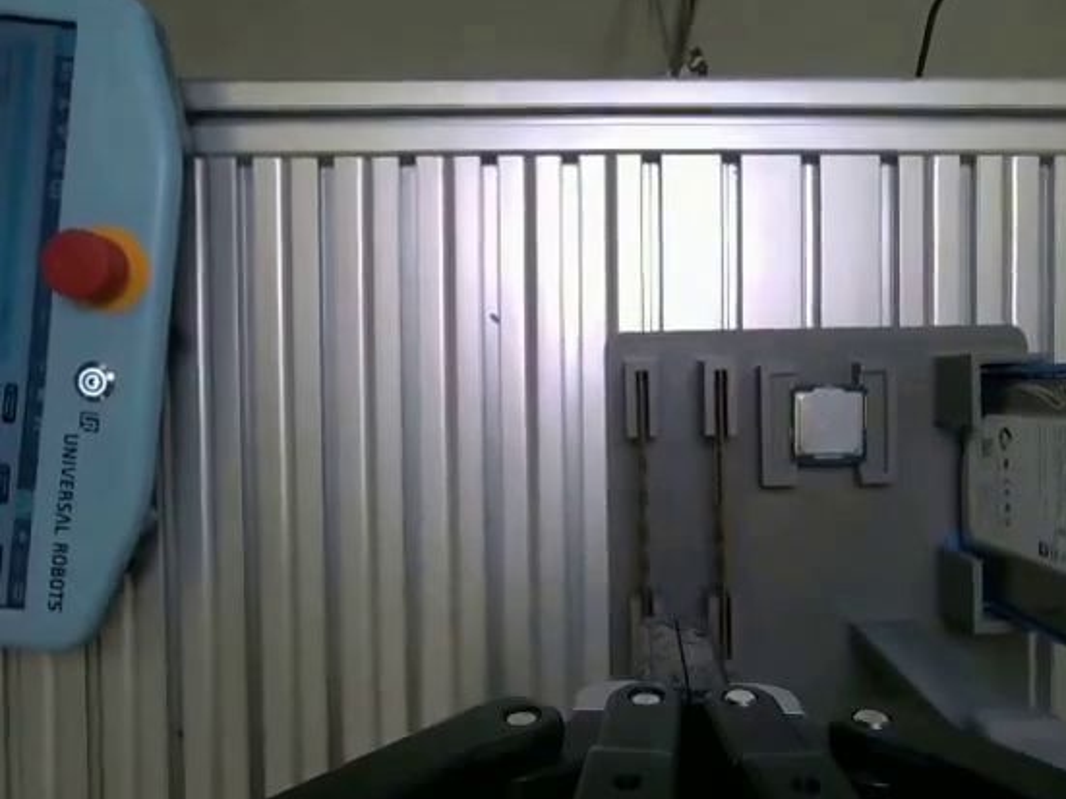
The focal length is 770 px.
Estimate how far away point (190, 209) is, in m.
0.37
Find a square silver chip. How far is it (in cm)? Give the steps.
Location: (827, 414)
Edge pixels: (828, 387), (828, 463)
Size in the image = 463 - 387 = 76 px
Actual size ≈ 3.6 cm
Depth = focal length × actual size / size in the image = 770 × 3.6 / 76 = 36.5 cm
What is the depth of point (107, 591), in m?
0.34
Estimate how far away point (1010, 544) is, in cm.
32.5
